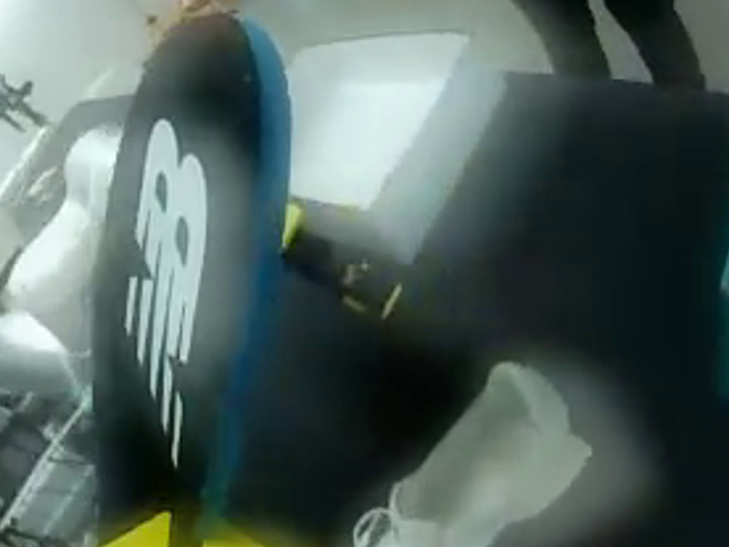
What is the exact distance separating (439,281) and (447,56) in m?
0.28

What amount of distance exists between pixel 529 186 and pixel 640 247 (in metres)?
0.16

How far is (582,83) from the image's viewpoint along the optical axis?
63.9cm

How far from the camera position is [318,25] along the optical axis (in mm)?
3183

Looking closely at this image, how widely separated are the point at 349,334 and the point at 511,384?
0.954ft

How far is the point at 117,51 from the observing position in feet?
13.82

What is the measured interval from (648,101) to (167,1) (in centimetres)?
486.2

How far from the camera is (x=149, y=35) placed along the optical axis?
14.339 feet

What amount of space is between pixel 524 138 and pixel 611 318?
0.26 metres

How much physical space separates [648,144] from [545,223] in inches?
6.00

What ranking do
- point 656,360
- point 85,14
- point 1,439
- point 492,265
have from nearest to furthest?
point 656,360 < point 492,265 < point 1,439 < point 85,14

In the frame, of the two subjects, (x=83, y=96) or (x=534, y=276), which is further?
(x=83, y=96)

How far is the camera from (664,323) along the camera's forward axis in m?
0.45

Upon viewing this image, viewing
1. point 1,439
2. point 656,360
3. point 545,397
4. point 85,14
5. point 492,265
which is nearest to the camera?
point 545,397

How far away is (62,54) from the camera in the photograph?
386.8cm

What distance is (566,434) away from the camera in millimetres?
405

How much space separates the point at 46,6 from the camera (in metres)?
3.67

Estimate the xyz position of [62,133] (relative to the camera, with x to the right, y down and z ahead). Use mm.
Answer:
(-1405, -705, 2332)

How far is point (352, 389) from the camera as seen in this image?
1.983 feet

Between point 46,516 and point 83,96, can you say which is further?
point 83,96

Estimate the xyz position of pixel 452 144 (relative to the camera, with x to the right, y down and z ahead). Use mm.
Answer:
(112, -154, 659)

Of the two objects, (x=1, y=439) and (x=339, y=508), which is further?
(x=1, y=439)

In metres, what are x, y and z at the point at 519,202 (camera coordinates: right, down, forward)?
(0.177, -0.079, 0.609)
